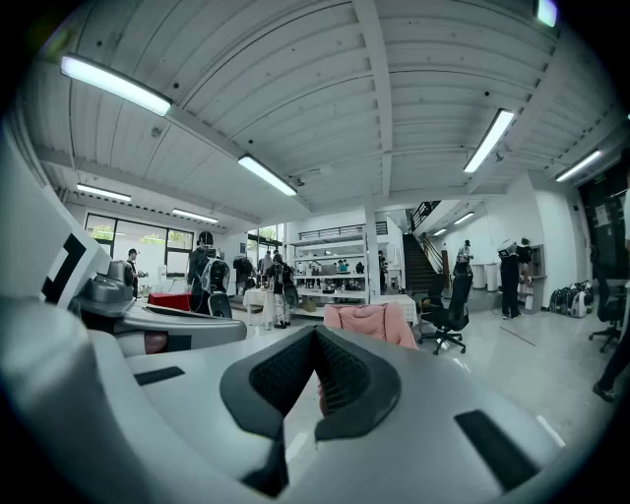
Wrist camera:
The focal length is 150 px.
Input: camera to point column 195, row 210 distance pls
Answer in a sentence.
Output: Point column 195, row 210 appears at a camera distance of 11.1 ft.
Input: Give the pixel coordinates of a chair. Not visible? Then just say "absent".
Output: column 369, row 322
